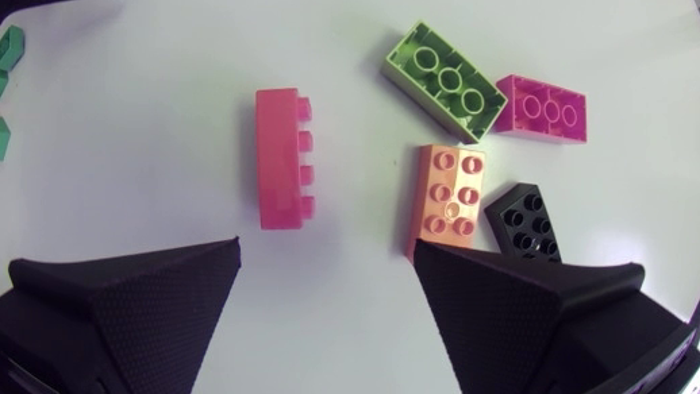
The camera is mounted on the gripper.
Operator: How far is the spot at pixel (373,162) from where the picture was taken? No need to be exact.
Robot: 16 cm
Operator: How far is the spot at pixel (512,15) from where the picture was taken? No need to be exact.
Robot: 16 cm
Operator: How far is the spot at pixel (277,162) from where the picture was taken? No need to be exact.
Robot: 13 cm
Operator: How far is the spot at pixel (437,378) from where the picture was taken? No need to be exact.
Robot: 18 cm
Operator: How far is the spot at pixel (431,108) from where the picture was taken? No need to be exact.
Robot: 15 cm
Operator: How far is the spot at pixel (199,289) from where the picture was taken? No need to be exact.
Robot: 8 cm
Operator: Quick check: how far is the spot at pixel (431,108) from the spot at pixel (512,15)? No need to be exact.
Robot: 10 cm
